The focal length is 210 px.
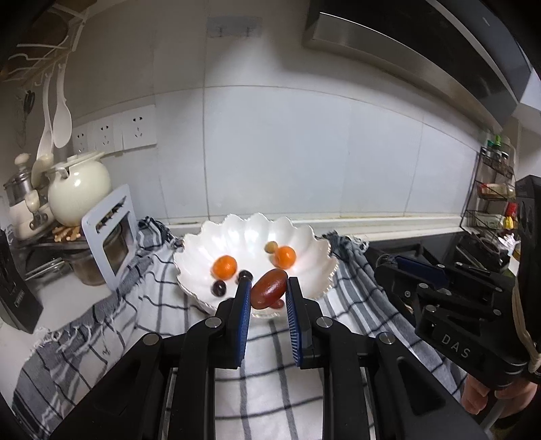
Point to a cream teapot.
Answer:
(79,193)

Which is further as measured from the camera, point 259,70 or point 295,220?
point 295,220

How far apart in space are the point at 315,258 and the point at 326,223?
0.523 ft

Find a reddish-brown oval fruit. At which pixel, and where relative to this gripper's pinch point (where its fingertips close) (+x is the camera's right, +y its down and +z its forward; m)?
[269,288], offset (0.001, -0.002, -0.016)

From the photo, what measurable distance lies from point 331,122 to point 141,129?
0.420 meters

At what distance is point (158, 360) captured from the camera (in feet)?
0.169

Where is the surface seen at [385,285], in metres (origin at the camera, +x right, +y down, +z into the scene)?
(0.091, 0.043, 0.139)

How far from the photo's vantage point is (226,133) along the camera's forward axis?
395 mm

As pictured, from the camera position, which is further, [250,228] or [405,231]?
[405,231]

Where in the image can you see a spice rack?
[493, 199]

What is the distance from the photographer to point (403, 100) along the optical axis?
387mm

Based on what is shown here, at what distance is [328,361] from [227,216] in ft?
1.391

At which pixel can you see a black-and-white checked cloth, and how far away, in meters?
(277, 352), 0.260 meters

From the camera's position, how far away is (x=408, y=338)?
23.3 cm

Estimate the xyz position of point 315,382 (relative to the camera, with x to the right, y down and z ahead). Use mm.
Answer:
(63, 201, 215)

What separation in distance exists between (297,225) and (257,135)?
236 millimetres

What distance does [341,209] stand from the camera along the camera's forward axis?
53.1 centimetres

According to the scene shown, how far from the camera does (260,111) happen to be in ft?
1.251

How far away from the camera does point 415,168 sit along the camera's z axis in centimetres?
49.7

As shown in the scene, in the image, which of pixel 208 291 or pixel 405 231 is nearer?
pixel 208 291

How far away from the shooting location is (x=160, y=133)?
367mm

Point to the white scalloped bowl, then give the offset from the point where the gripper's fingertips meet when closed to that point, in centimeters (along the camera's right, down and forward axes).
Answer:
(303,237), offset (7.7, -2.0, 31.1)
